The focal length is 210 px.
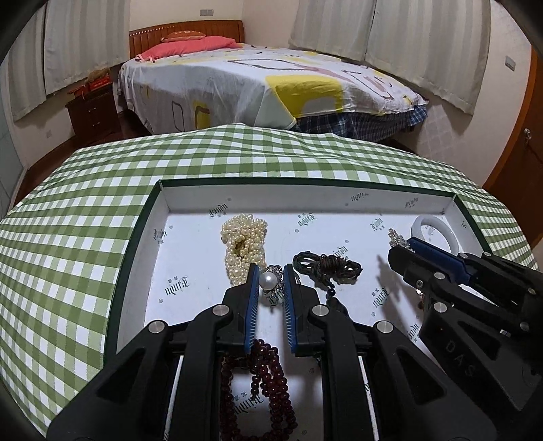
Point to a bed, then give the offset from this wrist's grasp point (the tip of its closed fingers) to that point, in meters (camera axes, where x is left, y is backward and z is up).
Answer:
(255, 81), offset (0.029, -0.181, 0.276)

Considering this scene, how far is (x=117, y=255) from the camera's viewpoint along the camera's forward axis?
0.461 feet

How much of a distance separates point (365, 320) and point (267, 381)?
79 mm

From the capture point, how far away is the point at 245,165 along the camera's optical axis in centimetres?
22.1

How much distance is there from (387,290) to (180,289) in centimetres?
15.5

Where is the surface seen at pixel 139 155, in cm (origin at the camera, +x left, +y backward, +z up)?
(17.6, -22.9, 8.5)

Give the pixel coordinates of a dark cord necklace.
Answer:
[328,266]

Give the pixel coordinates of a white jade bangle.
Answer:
(434,231)

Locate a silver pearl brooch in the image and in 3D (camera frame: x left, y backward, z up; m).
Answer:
(269, 280), at (0.001, -0.121, -0.037)

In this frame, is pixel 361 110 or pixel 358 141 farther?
pixel 361 110

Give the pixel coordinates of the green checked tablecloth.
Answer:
(85, 221)

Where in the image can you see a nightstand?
(92,112)

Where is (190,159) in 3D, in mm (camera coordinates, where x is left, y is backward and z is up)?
(96, -227, 70)

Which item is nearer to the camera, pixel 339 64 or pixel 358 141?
pixel 358 141

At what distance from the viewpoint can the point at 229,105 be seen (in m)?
0.382

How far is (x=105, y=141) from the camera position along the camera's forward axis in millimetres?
1259

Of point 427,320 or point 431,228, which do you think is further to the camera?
point 431,228

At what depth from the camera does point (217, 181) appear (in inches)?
6.30

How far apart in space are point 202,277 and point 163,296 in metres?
0.033

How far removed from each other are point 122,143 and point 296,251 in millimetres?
384

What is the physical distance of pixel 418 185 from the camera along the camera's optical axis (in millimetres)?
230

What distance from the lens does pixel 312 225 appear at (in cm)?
17.8

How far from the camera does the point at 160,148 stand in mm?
244
